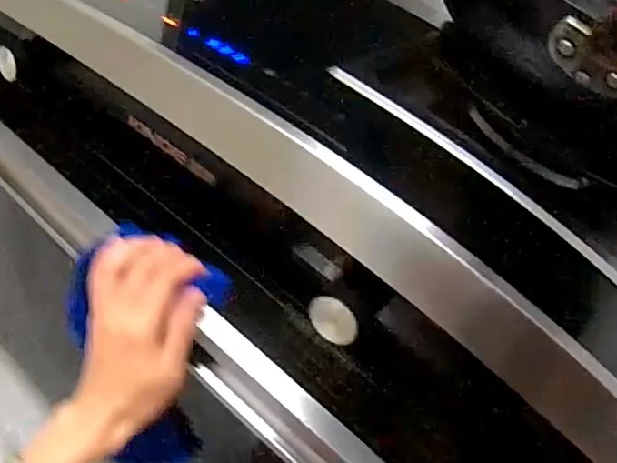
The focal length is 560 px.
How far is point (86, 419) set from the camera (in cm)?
34.8

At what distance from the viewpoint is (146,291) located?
370mm

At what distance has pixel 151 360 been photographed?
0.36m

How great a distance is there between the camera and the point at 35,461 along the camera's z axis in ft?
1.07
